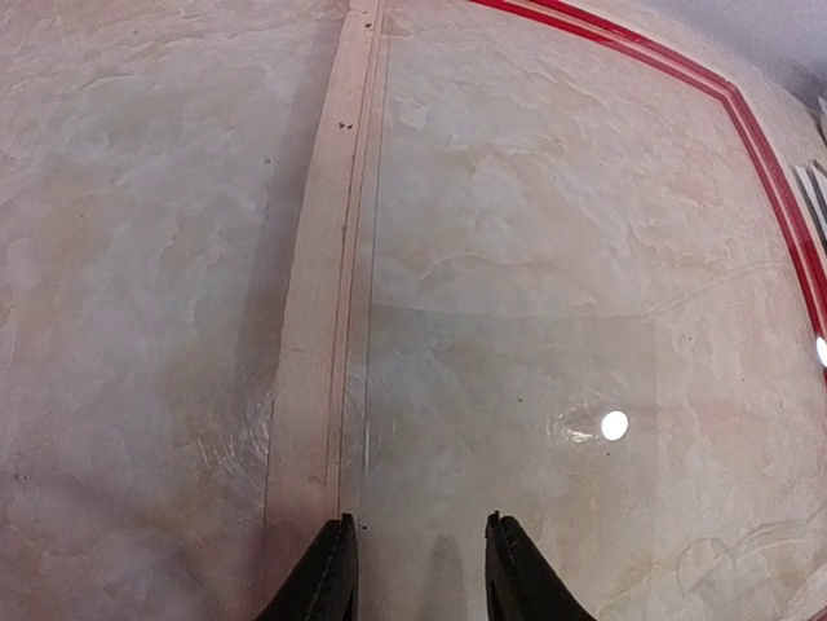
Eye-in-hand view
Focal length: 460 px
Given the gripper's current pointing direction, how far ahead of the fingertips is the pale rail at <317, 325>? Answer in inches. 2.7
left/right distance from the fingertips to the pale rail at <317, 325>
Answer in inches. left: 1.3
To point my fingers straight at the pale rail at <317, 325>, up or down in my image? up
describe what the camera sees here A gripper's dark fingertips over a glossy, marbled beige surface with a long pale strip running up it and a red border along the right side.
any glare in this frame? Yes, a bright light reflection on the glossy surface.
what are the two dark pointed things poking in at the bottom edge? They look like the tips of the gripper's own fingers.
